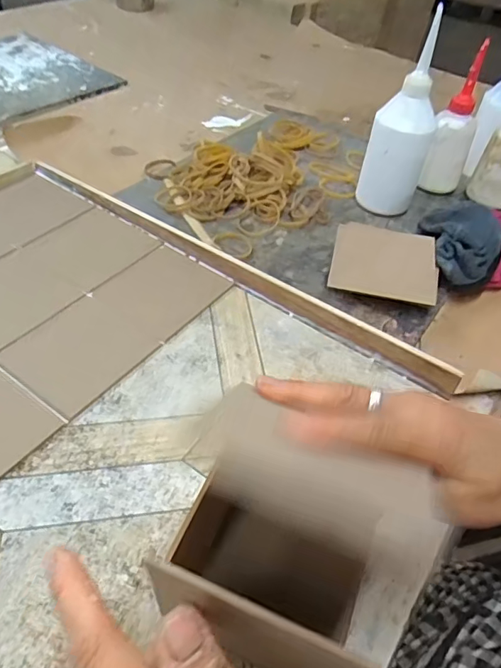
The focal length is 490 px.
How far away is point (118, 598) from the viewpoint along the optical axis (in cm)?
30.9

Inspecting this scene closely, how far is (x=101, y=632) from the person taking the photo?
170 mm

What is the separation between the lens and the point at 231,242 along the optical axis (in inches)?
22.08

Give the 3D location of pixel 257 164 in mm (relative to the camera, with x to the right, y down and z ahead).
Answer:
(10, -218, 635)

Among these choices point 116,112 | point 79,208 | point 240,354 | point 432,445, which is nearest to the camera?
point 432,445

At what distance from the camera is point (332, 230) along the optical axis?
1.937 ft

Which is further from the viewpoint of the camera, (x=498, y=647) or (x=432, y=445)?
(x=498, y=647)

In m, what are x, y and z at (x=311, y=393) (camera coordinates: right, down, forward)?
(0.033, 0.032, 0.265)

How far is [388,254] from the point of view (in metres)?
0.531

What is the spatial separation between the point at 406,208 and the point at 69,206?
0.424 metres

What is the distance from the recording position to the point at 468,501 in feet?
0.790

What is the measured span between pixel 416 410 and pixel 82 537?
23.4 centimetres

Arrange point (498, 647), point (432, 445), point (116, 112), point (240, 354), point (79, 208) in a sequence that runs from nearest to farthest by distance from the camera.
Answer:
point (432, 445), point (498, 647), point (240, 354), point (79, 208), point (116, 112)

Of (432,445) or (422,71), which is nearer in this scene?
(432,445)

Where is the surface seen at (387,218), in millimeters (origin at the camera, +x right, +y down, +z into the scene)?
(172, -144, 618)

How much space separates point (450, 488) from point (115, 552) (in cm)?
21.8

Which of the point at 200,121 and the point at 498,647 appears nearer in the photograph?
the point at 498,647

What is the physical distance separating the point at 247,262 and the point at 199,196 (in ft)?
0.444

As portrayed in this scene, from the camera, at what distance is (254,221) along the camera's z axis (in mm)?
589

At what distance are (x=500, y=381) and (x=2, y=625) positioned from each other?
0.424 m

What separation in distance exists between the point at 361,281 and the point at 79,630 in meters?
0.391

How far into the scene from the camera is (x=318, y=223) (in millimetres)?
603

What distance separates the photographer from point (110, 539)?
13.11 inches
